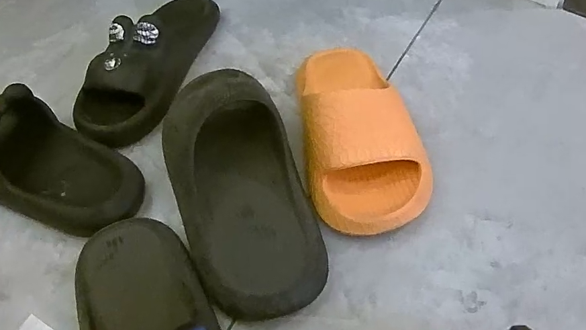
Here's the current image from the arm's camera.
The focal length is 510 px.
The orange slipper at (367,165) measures 9cm across.
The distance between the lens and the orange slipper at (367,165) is 41cm.
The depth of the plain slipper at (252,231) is 37cm.
